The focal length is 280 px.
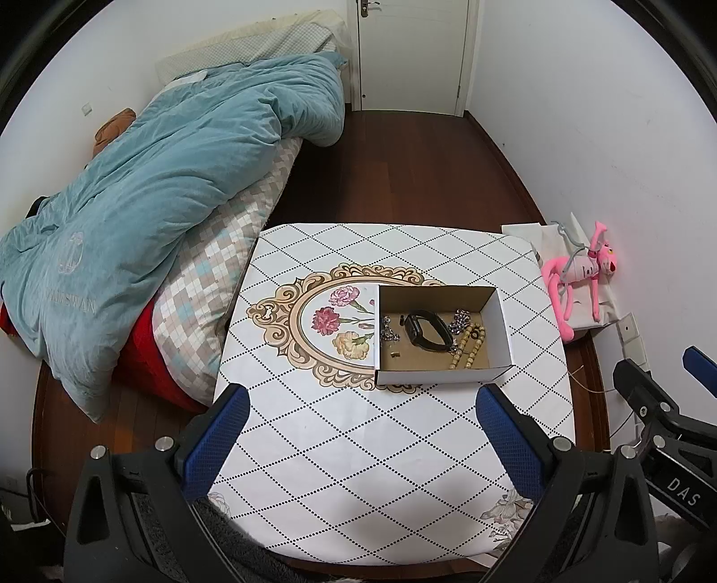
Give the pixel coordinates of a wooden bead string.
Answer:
[468, 348]

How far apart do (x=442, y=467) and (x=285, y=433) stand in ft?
0.71

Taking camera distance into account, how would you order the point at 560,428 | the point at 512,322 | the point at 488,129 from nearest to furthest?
the point at 560,428 → the point at 512,322 → the point at 488,129

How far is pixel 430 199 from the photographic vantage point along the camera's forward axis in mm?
1237

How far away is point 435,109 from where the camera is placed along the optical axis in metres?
1.79

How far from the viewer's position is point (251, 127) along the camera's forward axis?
0.49 metres

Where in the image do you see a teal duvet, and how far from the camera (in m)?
(157, 180), 0.357 m

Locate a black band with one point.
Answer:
[428,334]

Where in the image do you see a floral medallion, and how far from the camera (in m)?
(323, 323), 0.419 m

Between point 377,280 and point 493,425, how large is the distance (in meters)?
0.38

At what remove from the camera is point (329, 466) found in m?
0.31

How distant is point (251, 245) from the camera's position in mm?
521

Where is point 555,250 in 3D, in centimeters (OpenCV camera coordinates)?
(70.2, -19.8, 79.7)

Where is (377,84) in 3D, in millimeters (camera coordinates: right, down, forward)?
(123, -1709, 1628)

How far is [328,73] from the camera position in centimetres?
105.5

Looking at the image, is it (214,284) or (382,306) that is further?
(214,284)

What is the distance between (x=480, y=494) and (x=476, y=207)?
49.29 inches

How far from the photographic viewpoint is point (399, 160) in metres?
1.42

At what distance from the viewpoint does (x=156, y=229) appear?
349 mm

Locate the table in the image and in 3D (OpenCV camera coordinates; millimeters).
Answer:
(359, 449), at (-3, 189, 325)

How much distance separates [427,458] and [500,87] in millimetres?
1910

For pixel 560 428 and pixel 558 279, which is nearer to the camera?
pixel 560 428

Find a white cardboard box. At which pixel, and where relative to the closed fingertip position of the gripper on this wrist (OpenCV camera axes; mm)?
(502, 323), offset (192, -9, 208)
